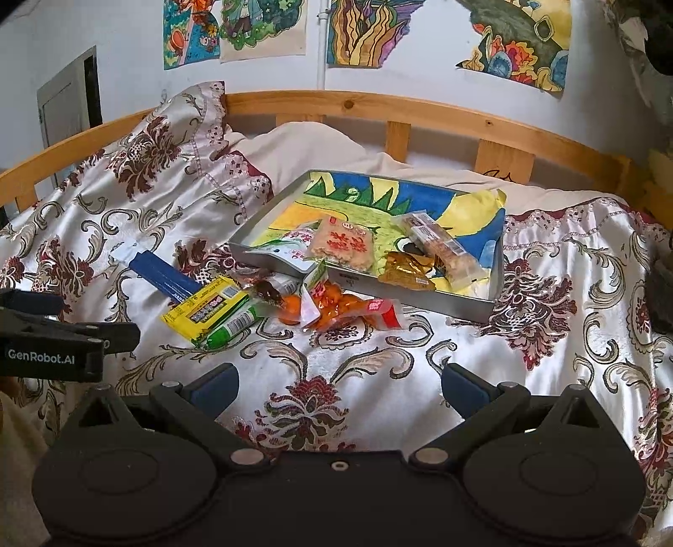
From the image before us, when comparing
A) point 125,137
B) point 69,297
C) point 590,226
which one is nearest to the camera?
point 69,297

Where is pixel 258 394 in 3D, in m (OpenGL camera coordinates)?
(-0.070, -0.088, -0.252)

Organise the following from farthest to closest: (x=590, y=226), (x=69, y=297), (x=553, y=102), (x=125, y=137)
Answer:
(x=125, y=137) → (x=553, y=102) → (x=590, y=226) → (x=69, y=297)

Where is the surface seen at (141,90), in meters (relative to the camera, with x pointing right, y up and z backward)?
(-0.691, 0.696, -0.763)

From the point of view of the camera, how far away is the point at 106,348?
137mm

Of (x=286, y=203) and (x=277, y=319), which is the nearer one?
(x=277, y=319)

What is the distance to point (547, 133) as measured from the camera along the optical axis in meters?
0.453

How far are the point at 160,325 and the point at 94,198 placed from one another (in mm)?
266

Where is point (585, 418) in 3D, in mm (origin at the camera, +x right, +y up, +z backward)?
(67, -35, -60)

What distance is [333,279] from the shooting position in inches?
14.63

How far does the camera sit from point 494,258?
0.379m

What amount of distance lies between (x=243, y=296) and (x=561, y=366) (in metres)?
0.359

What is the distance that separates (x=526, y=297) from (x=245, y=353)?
0.326 metres

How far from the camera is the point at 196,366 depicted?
0.880 ft

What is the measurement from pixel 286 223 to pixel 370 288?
21.5 centimetres

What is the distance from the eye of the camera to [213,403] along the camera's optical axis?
0.100 m

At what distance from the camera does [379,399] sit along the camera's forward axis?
0.777 feet

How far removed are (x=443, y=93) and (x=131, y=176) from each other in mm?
630

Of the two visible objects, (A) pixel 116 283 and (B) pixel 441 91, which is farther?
(B) pixel 441 91

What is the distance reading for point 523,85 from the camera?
1.527ft

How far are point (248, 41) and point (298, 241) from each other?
634 millimetres

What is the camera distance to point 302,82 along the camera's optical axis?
63.0 cm

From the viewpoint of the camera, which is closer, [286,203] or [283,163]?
[286,203]
